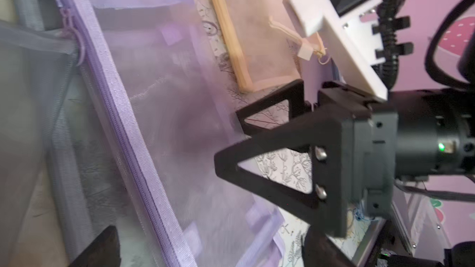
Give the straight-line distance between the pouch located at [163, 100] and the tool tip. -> About 4.7 inches.
